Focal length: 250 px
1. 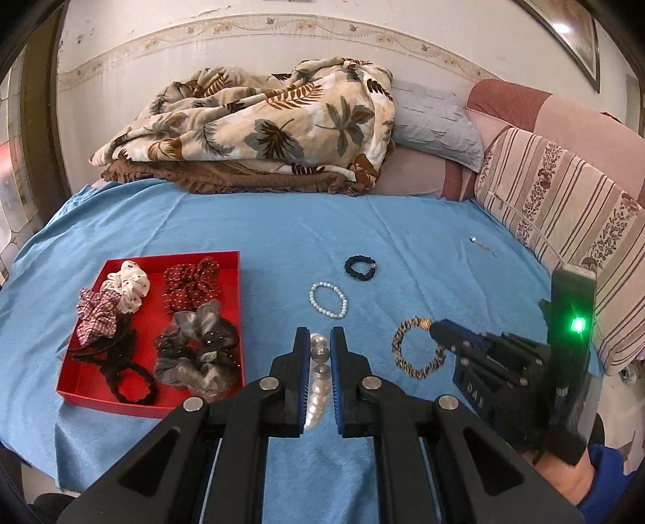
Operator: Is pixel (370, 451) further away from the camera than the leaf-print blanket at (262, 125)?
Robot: no
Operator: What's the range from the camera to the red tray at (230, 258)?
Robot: 0.353 meters
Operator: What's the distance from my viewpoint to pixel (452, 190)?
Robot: 0.728 meters
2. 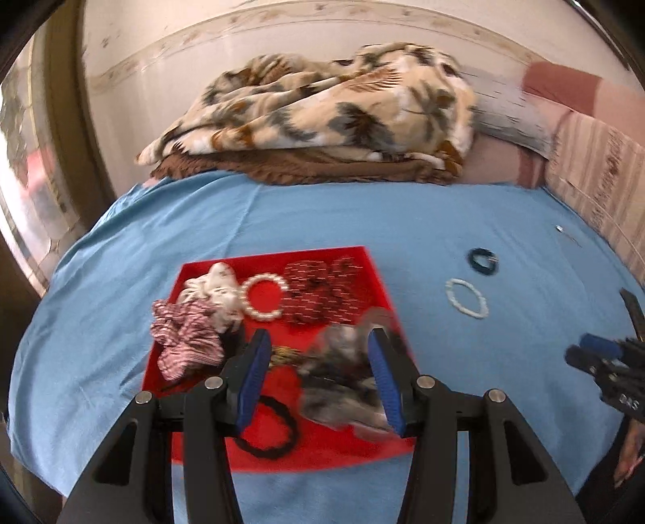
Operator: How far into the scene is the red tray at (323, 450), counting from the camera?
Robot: 0.157 meters
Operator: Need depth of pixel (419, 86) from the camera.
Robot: 0.421 meters
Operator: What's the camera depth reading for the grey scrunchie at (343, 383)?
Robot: 0.165 meters
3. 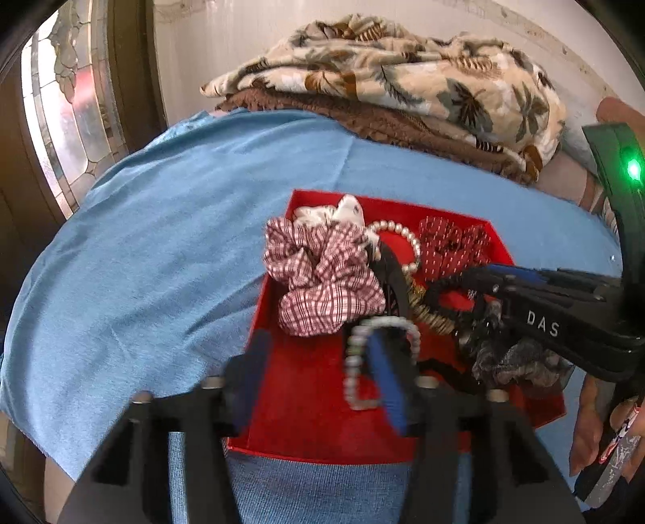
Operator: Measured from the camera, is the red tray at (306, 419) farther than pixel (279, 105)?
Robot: no
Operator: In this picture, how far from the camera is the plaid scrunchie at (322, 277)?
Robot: 0.147 meters
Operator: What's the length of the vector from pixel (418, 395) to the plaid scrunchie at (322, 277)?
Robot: 0.092 meters
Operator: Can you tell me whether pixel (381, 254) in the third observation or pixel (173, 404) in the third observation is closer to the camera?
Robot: pixel (173, 404) in the third observation
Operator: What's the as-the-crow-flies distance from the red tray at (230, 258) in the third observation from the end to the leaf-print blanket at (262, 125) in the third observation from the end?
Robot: 0.350 meters
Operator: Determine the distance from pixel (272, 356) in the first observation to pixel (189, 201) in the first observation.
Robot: 0.449 meters
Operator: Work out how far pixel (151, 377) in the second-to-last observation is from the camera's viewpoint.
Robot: 0.171 meters
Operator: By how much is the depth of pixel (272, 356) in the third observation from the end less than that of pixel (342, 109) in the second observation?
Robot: 0.177 meters
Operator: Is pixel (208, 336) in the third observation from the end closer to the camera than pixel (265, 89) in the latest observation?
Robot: yes
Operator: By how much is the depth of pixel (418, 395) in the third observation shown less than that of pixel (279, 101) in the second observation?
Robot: 0.411 meters
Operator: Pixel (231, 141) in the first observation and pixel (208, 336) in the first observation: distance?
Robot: 0.467 meters
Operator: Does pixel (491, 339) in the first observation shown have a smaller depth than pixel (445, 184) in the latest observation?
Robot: yes
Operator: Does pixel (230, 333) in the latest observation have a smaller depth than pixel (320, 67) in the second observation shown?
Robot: yes
